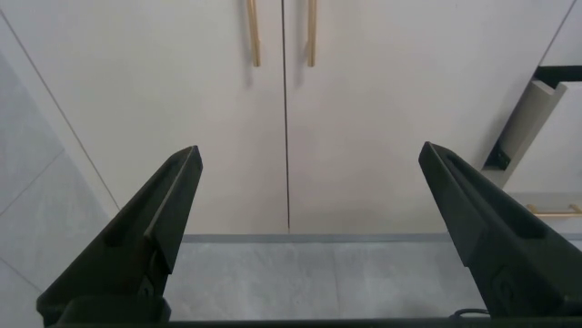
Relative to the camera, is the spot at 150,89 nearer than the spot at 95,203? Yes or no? yes
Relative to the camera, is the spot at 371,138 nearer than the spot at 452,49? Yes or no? no
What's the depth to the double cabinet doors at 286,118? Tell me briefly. Close to 0.495 m.
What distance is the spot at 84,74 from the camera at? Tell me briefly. That's 0.443 m.
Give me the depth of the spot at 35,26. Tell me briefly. I'd say 0.400 m.
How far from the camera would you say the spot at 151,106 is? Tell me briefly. I'd say 0.476 m.
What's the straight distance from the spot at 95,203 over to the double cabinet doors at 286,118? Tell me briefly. About 0.437 m, straight-line.
